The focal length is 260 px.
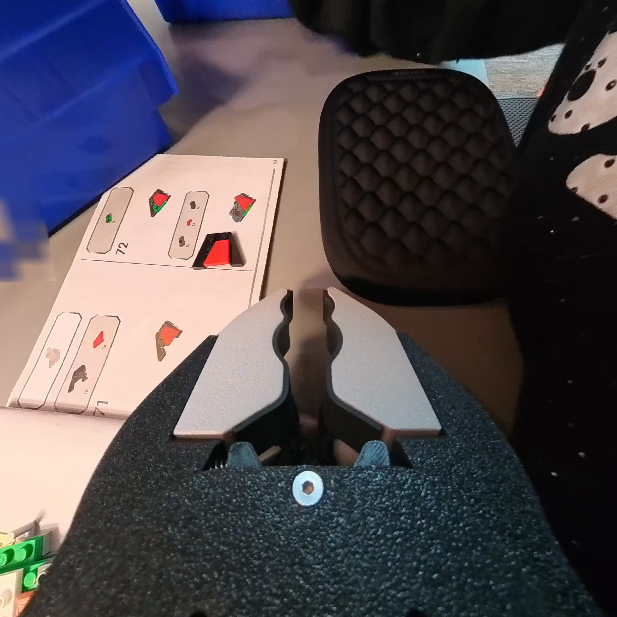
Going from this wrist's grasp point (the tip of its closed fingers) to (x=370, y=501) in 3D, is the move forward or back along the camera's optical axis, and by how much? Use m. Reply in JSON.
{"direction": "back", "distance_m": 0.097}

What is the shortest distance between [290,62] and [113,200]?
193 mm

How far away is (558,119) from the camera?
119 mm

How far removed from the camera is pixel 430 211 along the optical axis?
5.98 inches

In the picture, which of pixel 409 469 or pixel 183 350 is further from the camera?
pixel 183 350

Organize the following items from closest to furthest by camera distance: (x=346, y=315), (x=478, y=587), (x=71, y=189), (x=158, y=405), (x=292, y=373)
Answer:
(x=478, y=587) < (x=158, y=405) < (x=346, y=315) < (x=292, y=373) < (x=71, y=189)

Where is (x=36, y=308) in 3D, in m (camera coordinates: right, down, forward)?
(-0.169, 0.000, 0.161)

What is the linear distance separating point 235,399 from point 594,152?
161 millimetres

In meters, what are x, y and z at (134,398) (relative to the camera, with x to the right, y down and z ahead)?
(-0.095, 0.049, 0.142)

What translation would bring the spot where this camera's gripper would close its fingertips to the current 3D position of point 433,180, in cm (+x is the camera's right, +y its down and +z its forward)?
(7.6, -7.0, 1.4)

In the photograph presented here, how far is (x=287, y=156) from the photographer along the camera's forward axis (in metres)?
0.195

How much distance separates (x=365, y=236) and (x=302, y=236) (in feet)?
0.145

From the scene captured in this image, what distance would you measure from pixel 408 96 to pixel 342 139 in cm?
6.2

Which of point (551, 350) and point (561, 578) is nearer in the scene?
point (561, 578)

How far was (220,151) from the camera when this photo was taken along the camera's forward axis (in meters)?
0.199

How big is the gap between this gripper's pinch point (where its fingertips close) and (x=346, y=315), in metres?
0.045

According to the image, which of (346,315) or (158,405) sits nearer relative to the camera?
(158,405)

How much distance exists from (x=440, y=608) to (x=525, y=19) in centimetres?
29.7

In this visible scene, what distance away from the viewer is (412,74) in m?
0.190

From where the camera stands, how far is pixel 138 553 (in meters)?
0.042

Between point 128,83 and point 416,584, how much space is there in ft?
0.815

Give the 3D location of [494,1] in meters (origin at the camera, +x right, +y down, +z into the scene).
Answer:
(0.120, -0.198, 0.167)

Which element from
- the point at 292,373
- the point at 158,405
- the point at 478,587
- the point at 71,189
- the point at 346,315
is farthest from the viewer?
the point at 71,189

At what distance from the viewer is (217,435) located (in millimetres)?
63

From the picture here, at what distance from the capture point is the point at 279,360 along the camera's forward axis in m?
0.084

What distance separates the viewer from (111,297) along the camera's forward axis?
16.2 centimetres

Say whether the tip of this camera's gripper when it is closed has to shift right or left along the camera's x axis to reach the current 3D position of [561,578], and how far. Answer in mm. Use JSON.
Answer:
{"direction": "right", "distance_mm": 41}
